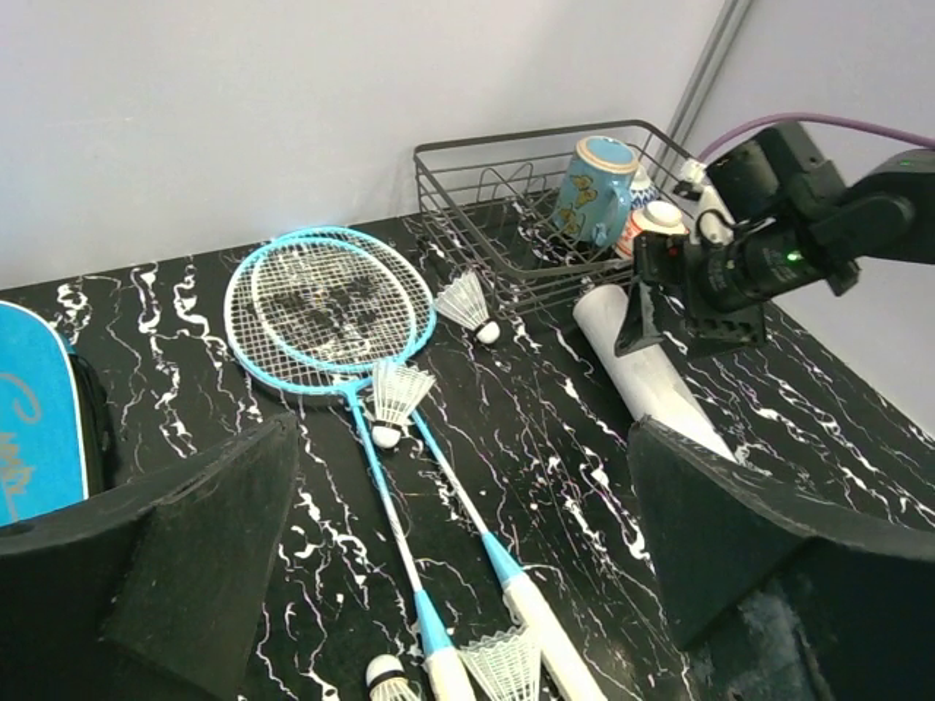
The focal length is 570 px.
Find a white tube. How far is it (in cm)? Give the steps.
Pixel: (650, 386)
Edge pixels: (624, 401), (674, 368)
Apparent span = √((674 - 624)² + (401 - 368)²) = 60 px
Physical span ≈ 6.1 cm
Distance = focal length · physical span / apparent span = 570 · 6.1 / 60 = 58.0 cm
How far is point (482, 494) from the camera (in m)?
0.529
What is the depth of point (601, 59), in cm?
76.1
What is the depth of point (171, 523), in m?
0.085
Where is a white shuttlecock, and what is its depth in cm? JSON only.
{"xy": [459, 303], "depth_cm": 64.1}
